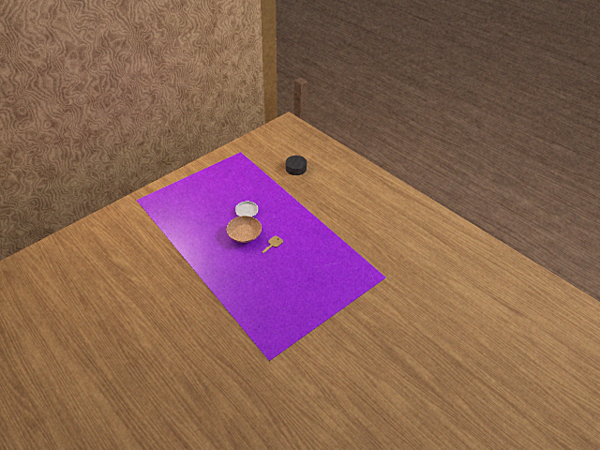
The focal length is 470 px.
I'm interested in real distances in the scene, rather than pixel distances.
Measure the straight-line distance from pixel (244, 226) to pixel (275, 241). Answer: roughly 87 millimeters
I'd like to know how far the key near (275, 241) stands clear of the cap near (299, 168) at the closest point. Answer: roughly 226 millimeters
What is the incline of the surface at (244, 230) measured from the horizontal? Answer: roughly 0 deg
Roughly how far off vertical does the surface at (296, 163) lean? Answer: roughly 89 deg
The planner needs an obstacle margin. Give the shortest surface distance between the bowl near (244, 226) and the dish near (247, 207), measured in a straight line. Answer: roughly 10 millimeters
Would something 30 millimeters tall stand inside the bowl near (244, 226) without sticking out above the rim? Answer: no
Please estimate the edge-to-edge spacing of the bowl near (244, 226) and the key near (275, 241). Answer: roughly 25 millimeters
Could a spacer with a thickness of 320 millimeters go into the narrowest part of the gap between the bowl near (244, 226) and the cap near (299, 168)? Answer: no
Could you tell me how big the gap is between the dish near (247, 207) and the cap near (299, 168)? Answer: roughly 151 millimeters
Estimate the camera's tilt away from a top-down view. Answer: roughly 43 deg
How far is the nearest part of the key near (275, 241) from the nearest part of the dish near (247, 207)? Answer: roughly 80 millimeters
